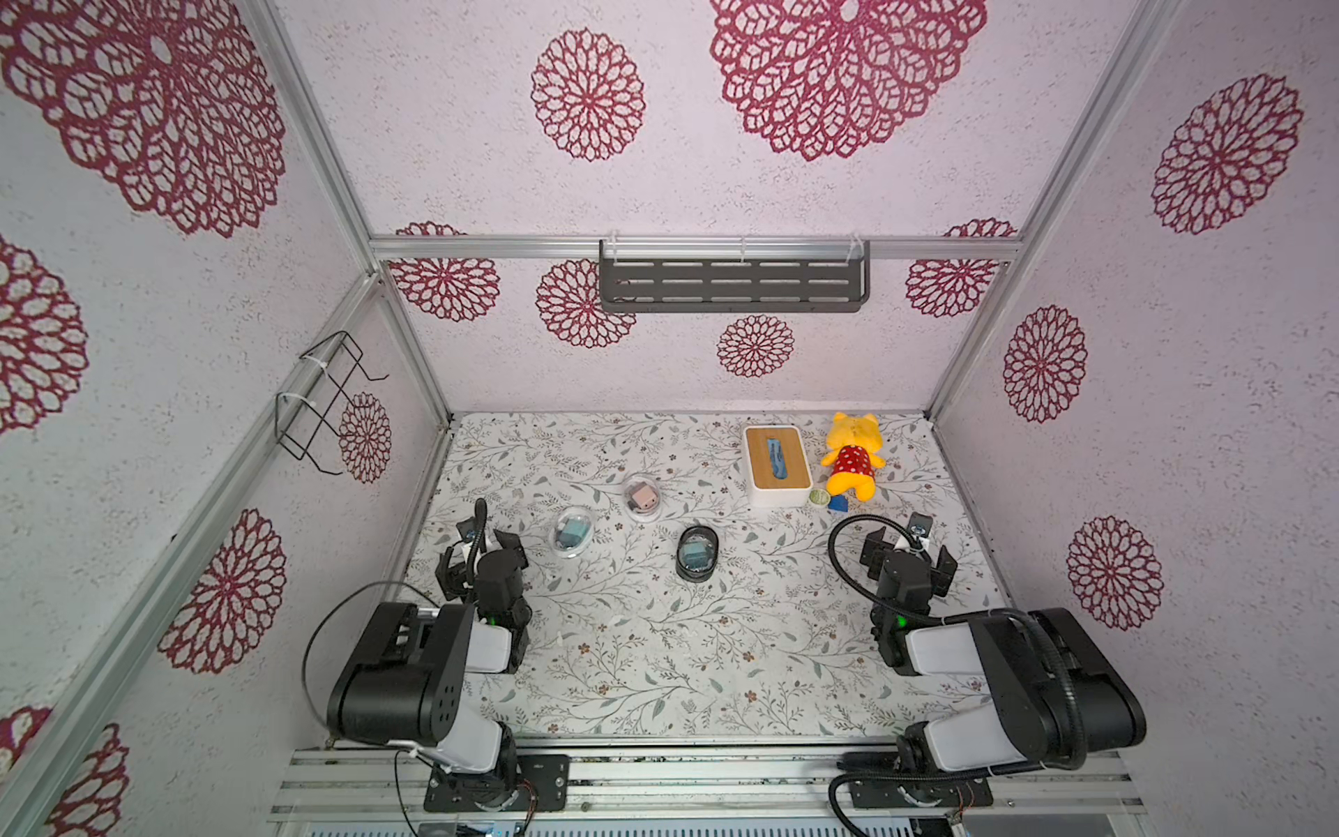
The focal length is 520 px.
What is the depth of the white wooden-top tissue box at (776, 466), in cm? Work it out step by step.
Edges: (743, 466), (810, 466)
Physical size: about 13.9 cm
Size in the image = 810 - 743 = 67 px
Depth = focal length * physical size / size in the image = 520 * 13.9 / 67 = 107.9 cm
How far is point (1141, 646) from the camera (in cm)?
74.6
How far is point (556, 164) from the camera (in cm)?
85.2
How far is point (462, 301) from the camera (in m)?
1.049
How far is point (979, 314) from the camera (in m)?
1.064
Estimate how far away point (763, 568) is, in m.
0.978
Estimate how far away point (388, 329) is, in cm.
105.0
